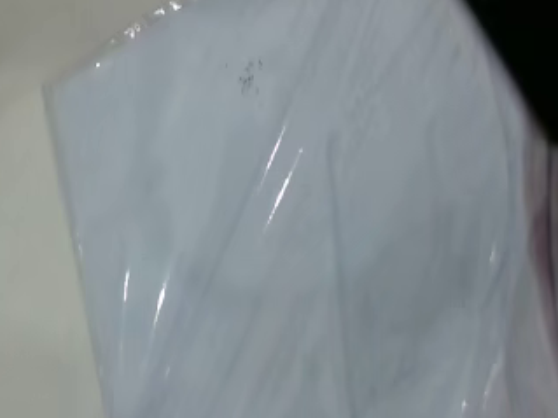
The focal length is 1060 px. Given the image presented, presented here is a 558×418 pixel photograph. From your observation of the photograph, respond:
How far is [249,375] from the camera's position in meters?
0.329

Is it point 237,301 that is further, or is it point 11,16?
point 11,16

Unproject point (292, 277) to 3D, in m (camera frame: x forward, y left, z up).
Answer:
(0.339, -0.005, -0.022)

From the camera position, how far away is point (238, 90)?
0.376 m

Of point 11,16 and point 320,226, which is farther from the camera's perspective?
point 11,16

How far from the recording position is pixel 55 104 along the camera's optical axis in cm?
39.5

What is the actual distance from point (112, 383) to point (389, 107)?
127 millimetres

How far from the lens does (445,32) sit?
360mm

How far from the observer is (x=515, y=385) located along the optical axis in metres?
0.300

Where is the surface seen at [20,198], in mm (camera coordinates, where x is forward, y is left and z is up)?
(381, 94, 4)

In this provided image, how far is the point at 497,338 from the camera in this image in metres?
0.309

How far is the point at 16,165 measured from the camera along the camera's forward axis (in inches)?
15.25

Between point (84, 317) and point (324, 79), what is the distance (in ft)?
0.374

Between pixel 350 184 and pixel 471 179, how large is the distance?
0.037m

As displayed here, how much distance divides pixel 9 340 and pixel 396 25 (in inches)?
6.61

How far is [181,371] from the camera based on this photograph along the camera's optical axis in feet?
1.101

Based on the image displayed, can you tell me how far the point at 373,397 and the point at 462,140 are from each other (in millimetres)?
86

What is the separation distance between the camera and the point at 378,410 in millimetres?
313

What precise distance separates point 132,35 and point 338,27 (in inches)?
3.10

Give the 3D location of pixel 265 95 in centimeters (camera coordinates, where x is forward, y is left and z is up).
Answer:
(37.1, 0.5, 3.9)
